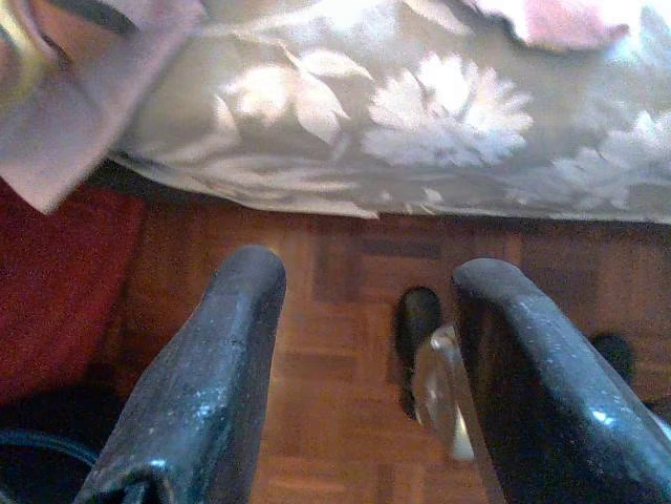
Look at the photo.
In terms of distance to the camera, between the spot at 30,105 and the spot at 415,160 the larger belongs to the spot at 415,160.
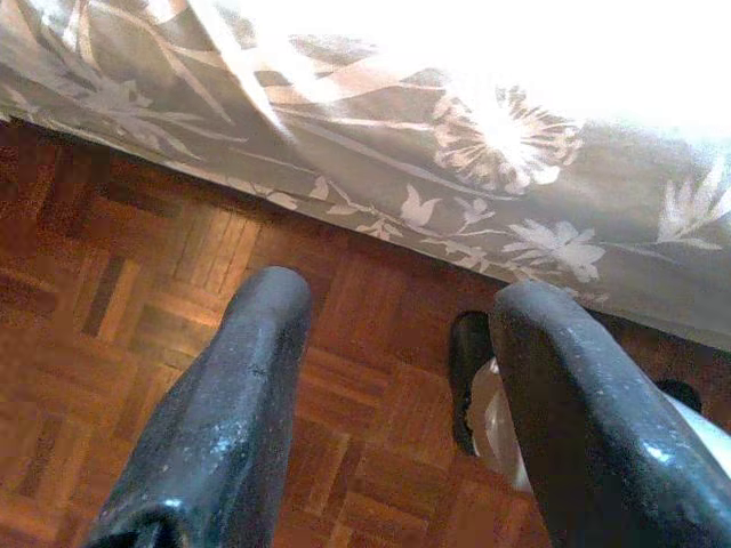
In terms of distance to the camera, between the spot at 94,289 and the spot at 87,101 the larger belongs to the spot at 94,289.
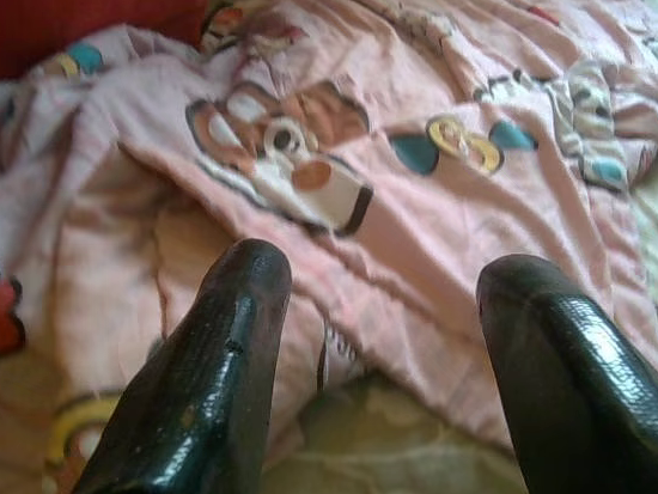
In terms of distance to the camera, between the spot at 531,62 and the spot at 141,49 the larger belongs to the spot at 531,62.
